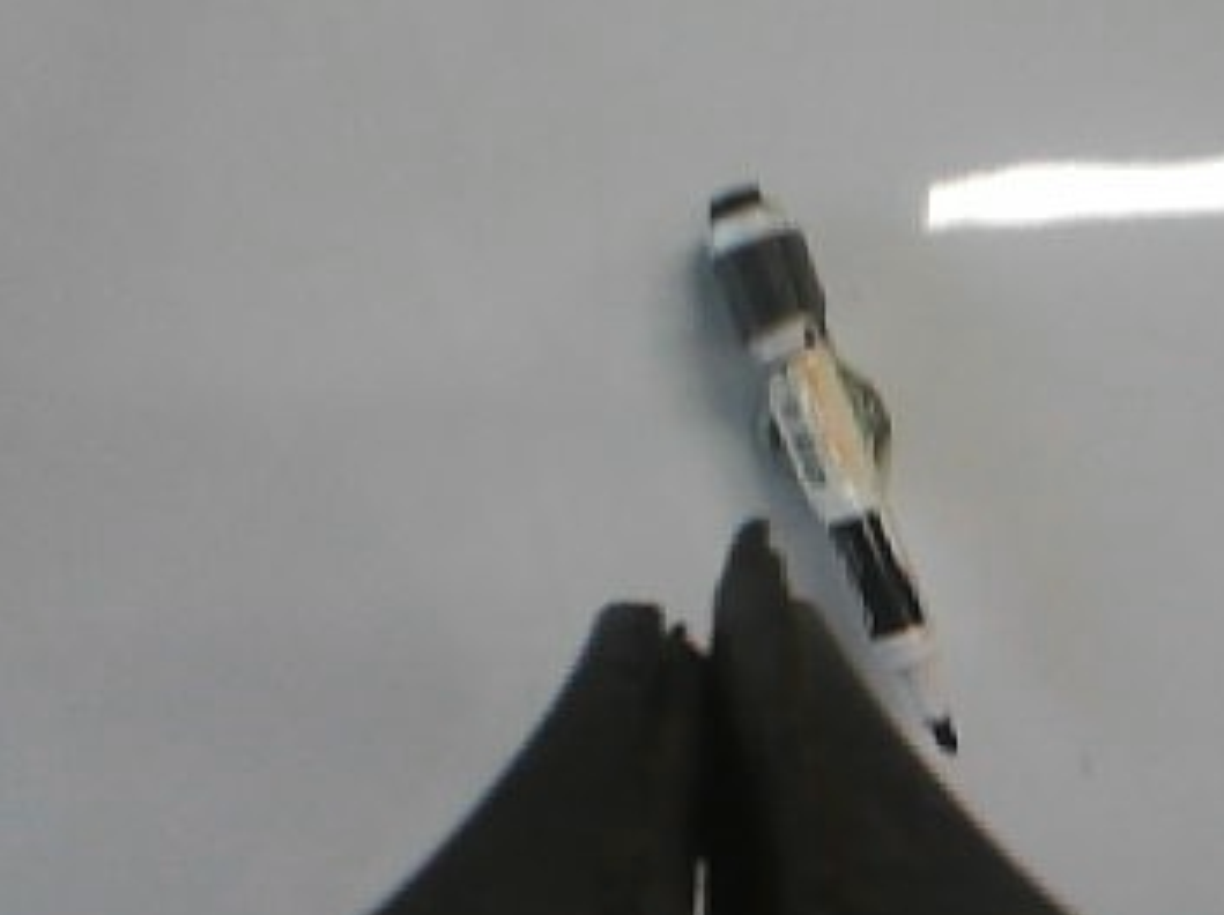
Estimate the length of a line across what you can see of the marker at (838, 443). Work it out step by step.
Real size: about 11.2 cm
Endpoints: (725, 196), (935, 653)
Size in pixels = sqrt((935 - 725)^2 + (653 - 196)^2) = 503 px
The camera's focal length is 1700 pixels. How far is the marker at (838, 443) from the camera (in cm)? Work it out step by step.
Depth = focal length * real size / size in pixels = 1700 * 11.2 / 503 = 37.9 cm
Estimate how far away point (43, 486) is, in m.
0.411
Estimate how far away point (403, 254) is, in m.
0.406
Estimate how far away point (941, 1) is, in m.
0.397
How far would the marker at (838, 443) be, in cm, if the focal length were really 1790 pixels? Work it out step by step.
Depth = focal length * real size / size in pixels = 1790 * 11.2 / 503 = 39.9 cm
